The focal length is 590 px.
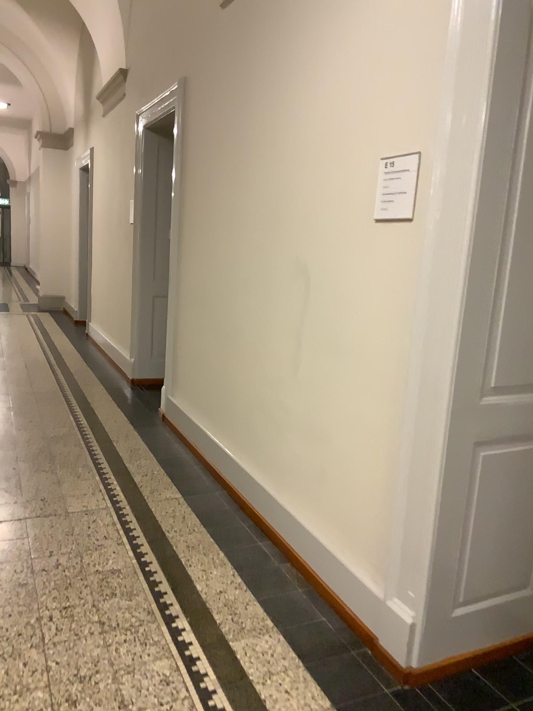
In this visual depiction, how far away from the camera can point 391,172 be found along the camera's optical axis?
2.06 m

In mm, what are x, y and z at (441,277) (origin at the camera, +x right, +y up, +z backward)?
(537, 213, -1797)

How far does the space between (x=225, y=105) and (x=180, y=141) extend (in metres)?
1.00

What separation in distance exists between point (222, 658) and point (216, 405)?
1778 millimetres

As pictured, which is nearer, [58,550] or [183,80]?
[58,550]

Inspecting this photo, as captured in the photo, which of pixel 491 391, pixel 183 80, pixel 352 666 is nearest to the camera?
pixel 491 391

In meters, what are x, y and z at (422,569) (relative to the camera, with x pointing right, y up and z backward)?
(0.50, -0.71, -1.90)

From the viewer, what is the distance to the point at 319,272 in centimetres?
251

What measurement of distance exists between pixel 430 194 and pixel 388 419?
0.79m

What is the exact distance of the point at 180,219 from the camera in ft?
14.4

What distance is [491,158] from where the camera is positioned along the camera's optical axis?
1.69m

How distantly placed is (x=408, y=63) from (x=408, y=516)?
1.51 meters

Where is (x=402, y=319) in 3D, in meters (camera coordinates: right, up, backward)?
(0.47, 0.10, -2.03)

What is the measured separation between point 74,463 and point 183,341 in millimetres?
1134

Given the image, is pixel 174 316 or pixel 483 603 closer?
pixel 483 603

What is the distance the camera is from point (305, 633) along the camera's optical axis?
2176 mm

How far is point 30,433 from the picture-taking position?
412cm

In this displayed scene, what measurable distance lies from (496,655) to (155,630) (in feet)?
4.02

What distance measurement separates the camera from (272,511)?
2.85 meters

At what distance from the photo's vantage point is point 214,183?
12.2ft

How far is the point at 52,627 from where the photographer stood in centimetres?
212

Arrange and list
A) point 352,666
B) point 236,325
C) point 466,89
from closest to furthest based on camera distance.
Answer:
point 466,89 → point 352,666 → point 236,325
